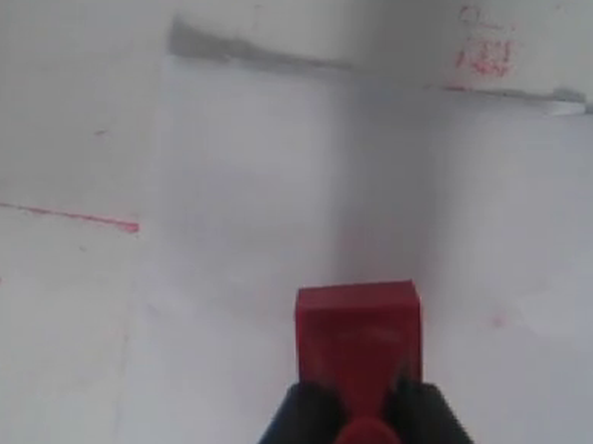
range to the surface at x=371, y=6	150 mm.
range to the surface at x=587, y=230	155 mm.
the surface at x=425, y=328 distance to camera	158 mm.
the surface at x=204, y=155 z distance from camera	155 mm.
the surface at x=11, y=83 depth	154 mm.
d(the surface at x=385, y=256, the surface at x=425, y=328)	18 mm.
